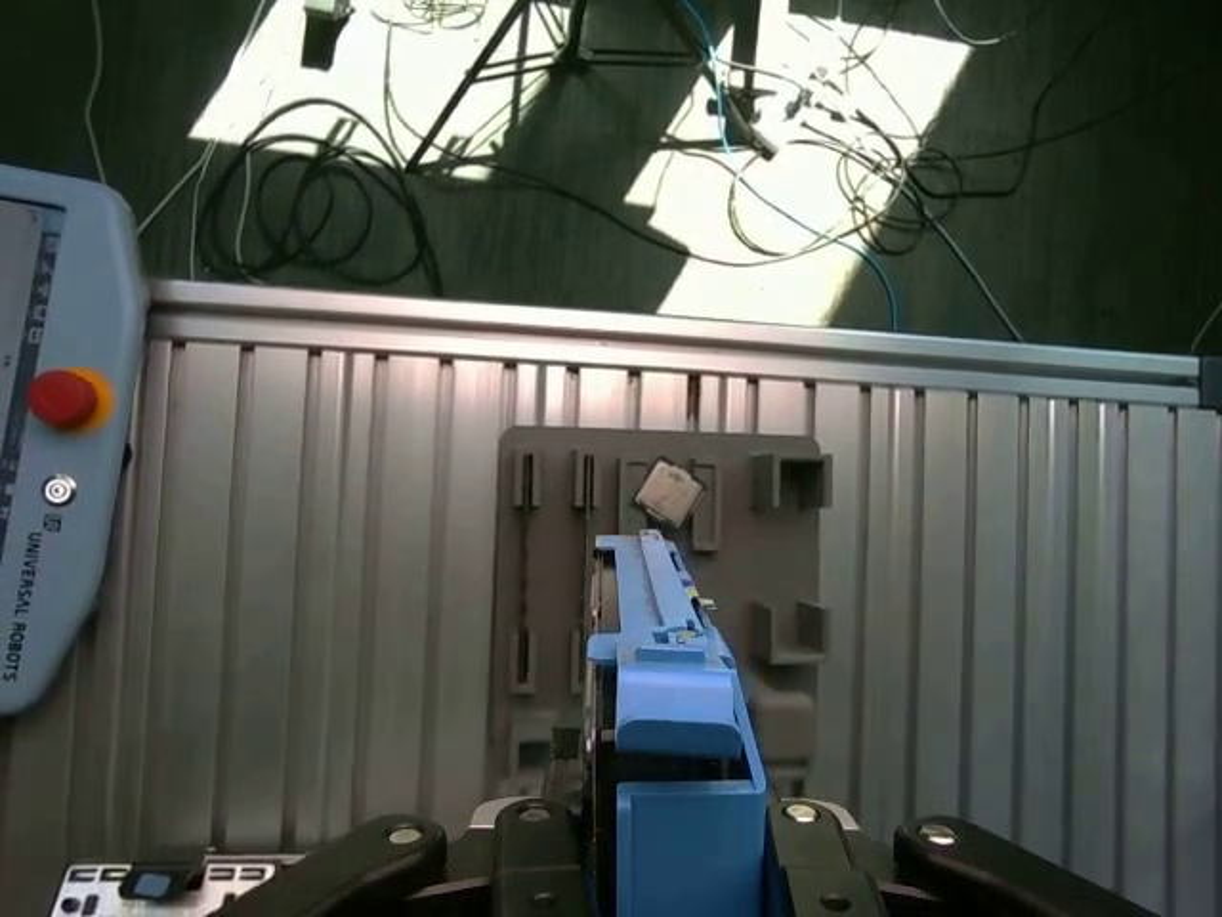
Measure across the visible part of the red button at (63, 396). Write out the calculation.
True size ~ 3.0 cm
Edges: (49, 424), (75, 373)
Apparent size = sqrt((75 - 49)**2 + (424 - 373)**2) = 57 px
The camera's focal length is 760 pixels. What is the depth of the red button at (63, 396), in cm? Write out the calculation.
Depth = focal length * true size / apparent size = 760 * 3.0 / 57 = 40.0 cm
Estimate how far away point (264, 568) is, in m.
0.45
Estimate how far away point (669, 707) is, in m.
0.11
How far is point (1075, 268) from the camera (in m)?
1.45
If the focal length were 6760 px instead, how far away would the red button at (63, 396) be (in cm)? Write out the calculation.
Depth = focal length * true size / apparent size = 6760 * 3.0 / 57 = 355.8 cm
